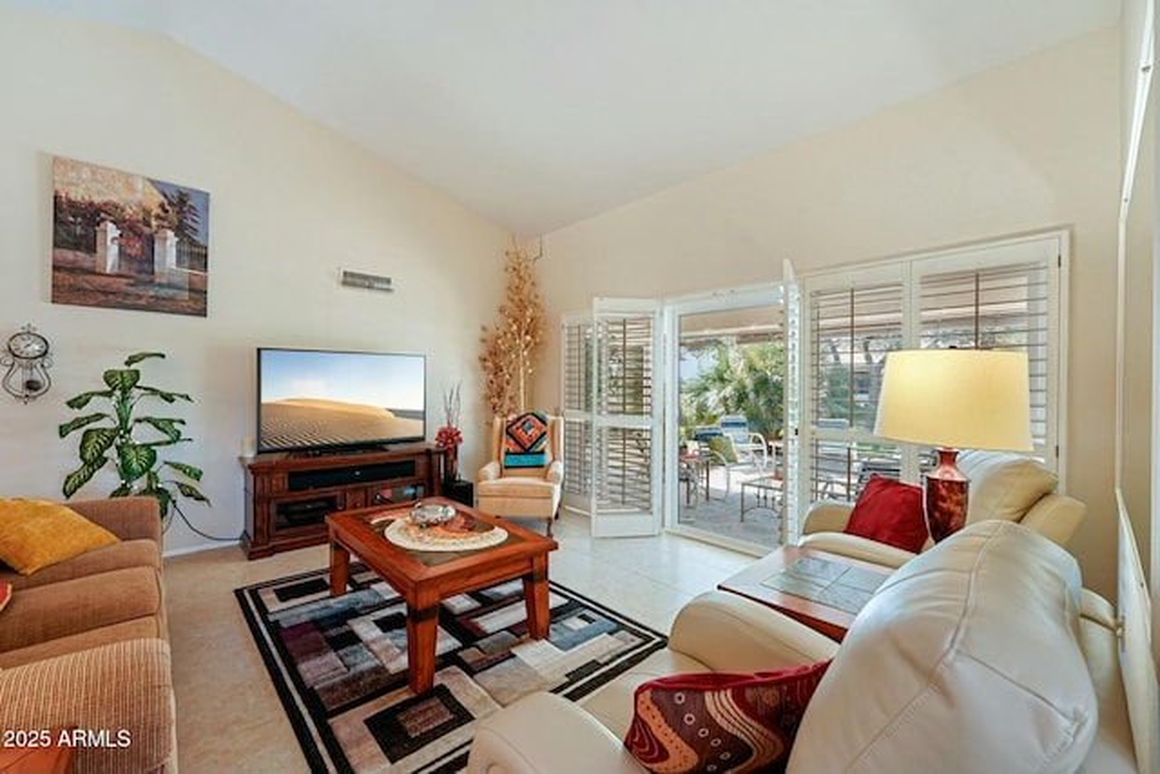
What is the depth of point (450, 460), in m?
4.422
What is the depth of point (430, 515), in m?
2.541
